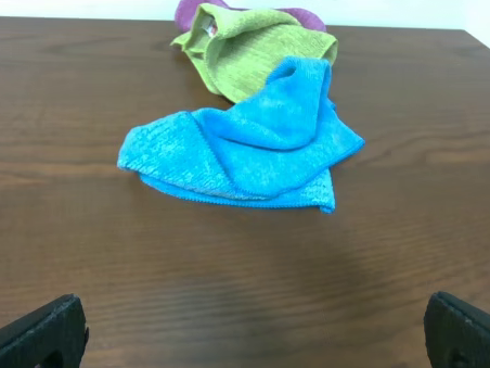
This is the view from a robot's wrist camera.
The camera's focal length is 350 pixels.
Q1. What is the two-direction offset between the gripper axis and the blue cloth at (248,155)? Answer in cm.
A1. left 0.2 cm / down 2.8 cm

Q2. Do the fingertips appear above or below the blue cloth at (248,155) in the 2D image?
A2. below

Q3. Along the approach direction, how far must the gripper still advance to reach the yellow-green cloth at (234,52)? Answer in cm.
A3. 35.2 cm

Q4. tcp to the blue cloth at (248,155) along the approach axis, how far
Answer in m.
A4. 0.224 m

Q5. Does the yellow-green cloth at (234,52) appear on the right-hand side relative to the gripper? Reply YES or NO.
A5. NO

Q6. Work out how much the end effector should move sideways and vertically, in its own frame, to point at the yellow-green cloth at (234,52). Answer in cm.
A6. left 1.9 cm / up 5.1 cm

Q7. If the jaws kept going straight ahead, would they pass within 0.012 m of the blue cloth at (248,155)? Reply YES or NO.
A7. NO

